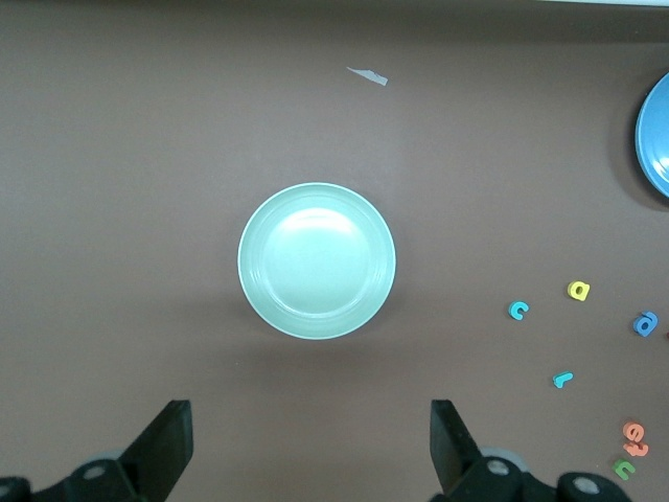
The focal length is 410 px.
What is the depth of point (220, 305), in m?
0.530
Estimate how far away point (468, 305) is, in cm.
55.0
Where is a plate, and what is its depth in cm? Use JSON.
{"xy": [317, 248], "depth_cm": 52.5}
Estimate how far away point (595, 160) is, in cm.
54.8
